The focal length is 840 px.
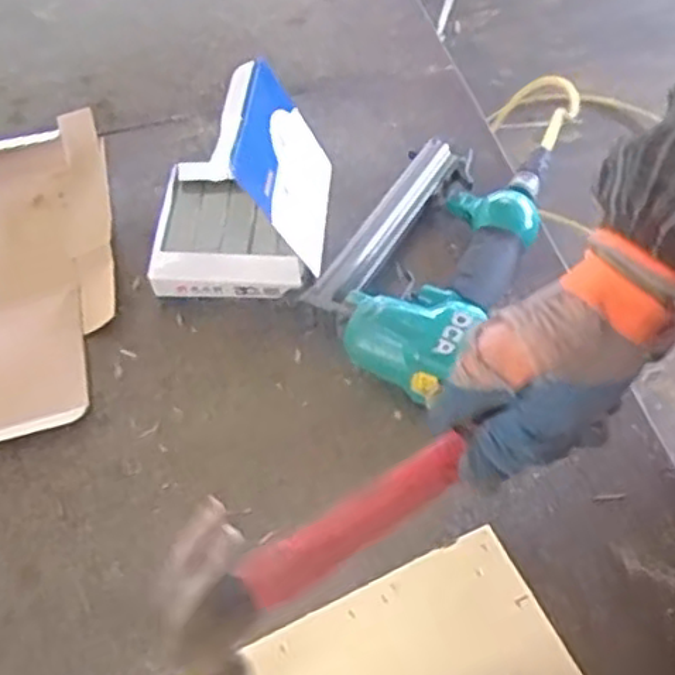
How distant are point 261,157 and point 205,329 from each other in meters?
0.139

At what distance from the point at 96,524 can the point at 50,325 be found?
0.173 meters

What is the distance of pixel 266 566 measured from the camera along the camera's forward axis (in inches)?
15.89

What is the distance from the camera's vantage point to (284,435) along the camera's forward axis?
581 millimetres

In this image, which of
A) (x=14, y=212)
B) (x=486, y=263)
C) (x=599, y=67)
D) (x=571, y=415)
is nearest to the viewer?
(x=571, y=415)

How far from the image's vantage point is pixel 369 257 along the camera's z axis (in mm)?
622

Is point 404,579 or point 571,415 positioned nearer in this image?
point 571,415

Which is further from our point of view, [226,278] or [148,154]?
[148,154]

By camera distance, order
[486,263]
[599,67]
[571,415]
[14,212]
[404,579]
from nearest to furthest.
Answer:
1. [571,415]
2. [404,579]
3. [486,263]
4. [14,212]
5. [599,67]

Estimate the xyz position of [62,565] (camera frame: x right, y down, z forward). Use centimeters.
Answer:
(-17.4, 14.5, 53.8)

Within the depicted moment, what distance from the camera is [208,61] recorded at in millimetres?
809

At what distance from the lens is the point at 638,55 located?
195.6 centimetres

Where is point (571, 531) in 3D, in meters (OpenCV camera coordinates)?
(0.150, 0.124, 0.532)

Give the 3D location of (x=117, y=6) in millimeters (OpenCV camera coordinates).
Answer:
(-225, -341, 863)

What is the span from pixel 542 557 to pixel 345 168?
1.185 ft

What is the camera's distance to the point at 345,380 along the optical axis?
1.944ft

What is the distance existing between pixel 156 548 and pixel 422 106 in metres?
0.451

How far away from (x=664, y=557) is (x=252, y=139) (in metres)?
0.382

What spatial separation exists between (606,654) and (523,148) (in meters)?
1.414

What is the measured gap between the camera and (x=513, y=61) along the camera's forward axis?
1998 mm

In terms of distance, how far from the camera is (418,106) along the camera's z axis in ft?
2.479

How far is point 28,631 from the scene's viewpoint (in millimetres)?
515

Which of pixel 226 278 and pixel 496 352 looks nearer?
pixel 496 352
